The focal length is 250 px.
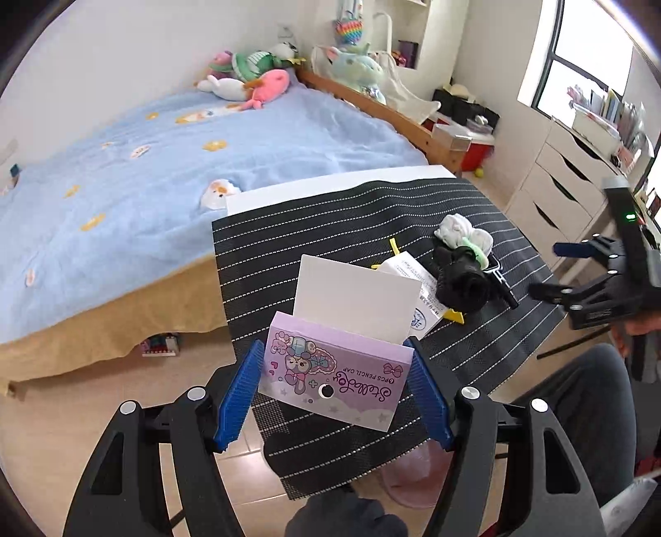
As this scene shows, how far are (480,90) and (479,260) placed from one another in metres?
1.763

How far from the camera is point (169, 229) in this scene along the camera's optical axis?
36.1 centimetres

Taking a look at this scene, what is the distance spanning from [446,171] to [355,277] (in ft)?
1.306

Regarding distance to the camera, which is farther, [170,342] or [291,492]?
[170,342]

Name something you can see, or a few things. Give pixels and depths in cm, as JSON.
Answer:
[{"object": "black striped mat", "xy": [330, 215], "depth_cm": 29.8}, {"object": "purple pencil-cap box", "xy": [330, 373], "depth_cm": 10.3}]

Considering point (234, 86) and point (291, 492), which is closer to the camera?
point (291, 492)

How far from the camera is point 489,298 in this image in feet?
0.801

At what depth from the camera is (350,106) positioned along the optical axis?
0.660 m

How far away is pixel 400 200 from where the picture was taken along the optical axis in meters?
0.320

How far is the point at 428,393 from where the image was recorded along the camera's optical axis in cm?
8.0

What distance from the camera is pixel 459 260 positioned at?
19.7 cm

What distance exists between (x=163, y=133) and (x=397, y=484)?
1270 mm

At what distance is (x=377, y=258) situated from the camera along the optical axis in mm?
263

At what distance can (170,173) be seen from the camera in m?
0.463

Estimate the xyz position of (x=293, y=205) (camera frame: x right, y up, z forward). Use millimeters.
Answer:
(-50, 93, 304)

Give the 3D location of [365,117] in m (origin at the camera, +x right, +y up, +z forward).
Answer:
(0.085, 0.435, 0.577)

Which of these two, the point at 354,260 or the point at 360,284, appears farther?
the point at 354,260

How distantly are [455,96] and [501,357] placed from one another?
1695mm
